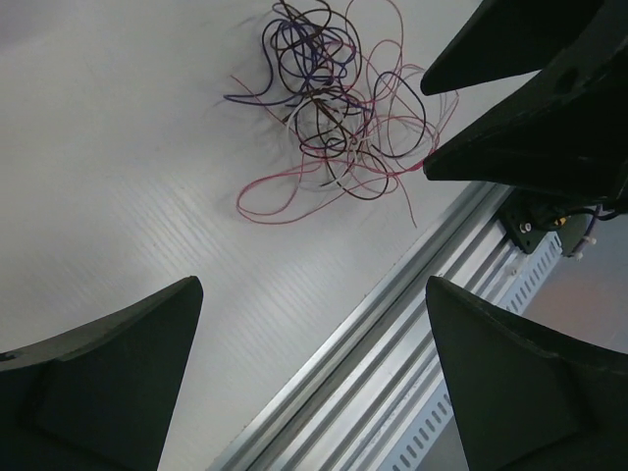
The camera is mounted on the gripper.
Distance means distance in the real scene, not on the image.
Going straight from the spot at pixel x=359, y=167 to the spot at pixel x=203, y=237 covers 15.9 cm.
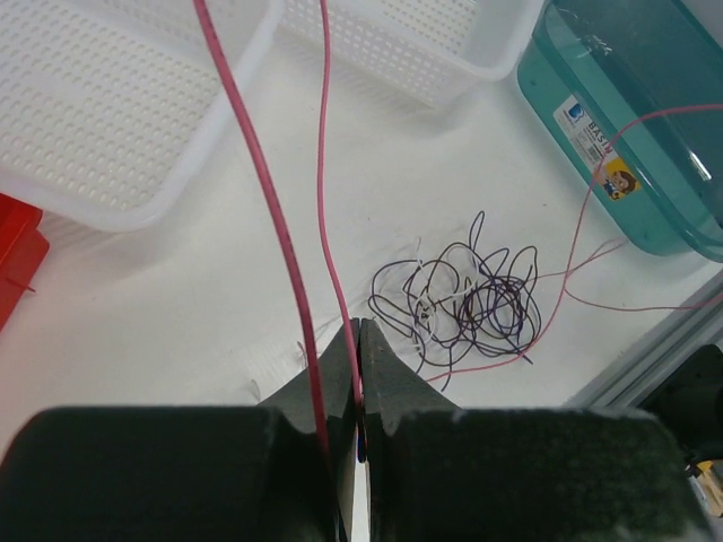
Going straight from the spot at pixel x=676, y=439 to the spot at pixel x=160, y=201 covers 51.0 cm.
